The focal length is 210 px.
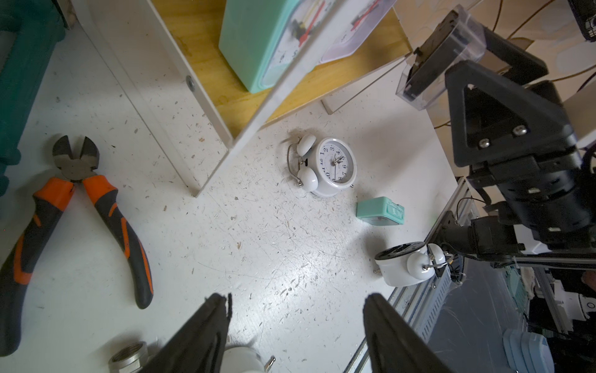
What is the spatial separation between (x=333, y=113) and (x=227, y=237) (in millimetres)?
292

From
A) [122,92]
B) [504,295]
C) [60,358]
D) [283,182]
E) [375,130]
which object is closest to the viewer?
[60,358]

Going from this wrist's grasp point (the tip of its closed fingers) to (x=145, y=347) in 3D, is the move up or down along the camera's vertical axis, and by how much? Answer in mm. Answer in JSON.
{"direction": "down", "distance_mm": 83}

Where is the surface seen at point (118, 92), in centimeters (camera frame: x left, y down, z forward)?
(18.9, -9.2, 21.9)

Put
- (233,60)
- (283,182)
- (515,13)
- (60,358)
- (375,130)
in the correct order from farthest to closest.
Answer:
(515,13), (375,130), (283,182), (60,358), (233,60)

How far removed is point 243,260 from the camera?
254 millimetres

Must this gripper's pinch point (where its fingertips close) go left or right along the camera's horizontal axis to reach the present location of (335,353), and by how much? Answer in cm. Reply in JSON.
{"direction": "right", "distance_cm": 5.6}

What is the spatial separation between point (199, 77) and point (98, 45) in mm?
211

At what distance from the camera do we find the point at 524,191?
0.20 m

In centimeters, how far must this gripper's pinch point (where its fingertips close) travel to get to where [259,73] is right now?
10.7

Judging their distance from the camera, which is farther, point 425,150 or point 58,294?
point 425,150

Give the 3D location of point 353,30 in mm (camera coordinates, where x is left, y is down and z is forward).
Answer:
(-43, -109, 157)

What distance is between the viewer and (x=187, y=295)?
215 millimetres

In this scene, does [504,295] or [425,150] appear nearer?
[425,150]

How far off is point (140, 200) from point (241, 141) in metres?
0.17

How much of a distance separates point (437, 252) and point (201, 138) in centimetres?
37.7

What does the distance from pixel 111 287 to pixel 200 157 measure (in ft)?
0.47

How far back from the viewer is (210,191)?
25.0 cm

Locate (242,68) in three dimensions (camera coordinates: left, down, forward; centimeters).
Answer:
(2.9, -5.9, 11.1)

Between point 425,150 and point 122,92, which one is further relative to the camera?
point 425,150

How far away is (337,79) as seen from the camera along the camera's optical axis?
169mm

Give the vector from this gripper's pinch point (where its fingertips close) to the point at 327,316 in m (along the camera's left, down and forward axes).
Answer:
(-0.044, 0.128, 0.208)

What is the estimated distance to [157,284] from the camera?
204 mm

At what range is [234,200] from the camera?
0.26 metres

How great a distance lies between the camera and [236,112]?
115 millimetres

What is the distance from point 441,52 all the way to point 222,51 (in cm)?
15.9

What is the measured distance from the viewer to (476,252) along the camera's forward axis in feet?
1.46
